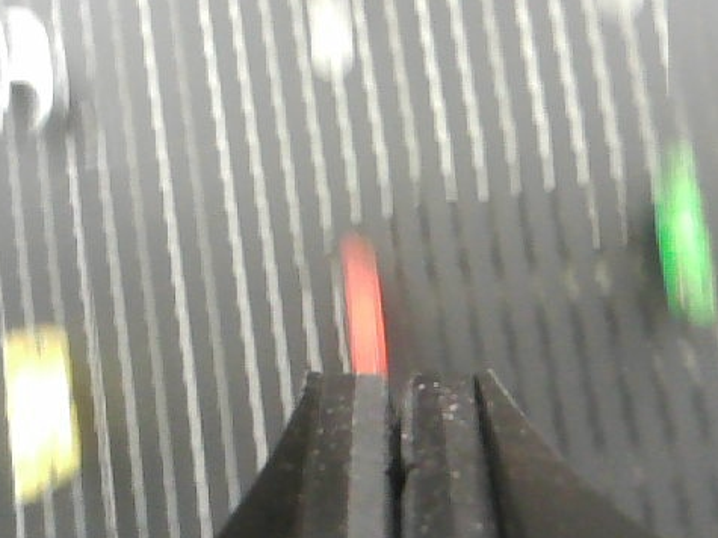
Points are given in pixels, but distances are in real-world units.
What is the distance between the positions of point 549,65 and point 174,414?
252 millimetres

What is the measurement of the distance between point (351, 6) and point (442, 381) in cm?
29.4

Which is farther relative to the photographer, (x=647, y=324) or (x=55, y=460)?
(x=55, y=460)

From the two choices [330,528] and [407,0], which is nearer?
[330,528]

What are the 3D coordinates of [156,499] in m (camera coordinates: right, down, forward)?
(-0.100, 0.114, 0.385)

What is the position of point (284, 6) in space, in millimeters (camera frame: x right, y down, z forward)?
(-37, -132, 369)

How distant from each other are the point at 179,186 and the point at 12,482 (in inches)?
6.80

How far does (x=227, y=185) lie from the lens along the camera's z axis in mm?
379

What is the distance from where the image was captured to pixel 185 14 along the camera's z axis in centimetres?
37.7

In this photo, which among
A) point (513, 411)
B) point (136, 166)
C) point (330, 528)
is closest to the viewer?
point (330, 528)

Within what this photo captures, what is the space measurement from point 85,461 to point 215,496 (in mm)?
69

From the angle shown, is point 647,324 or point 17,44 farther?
point 17,44

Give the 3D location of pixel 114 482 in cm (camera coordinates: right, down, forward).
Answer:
(-12.2, 10.6, 38.9)

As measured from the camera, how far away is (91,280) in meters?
0.391

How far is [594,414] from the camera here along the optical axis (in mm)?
348

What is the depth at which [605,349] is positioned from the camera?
1.140 feet

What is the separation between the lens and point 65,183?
39.2 centimetres

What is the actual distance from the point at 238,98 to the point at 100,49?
75 mm

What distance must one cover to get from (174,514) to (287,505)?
12.84 inches

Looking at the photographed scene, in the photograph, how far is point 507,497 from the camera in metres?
0.079

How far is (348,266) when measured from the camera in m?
0.368

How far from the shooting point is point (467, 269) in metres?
0.357

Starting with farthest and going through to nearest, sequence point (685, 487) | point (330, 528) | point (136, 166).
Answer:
point (136, 166) > point (685, 487) > point (330, 528)
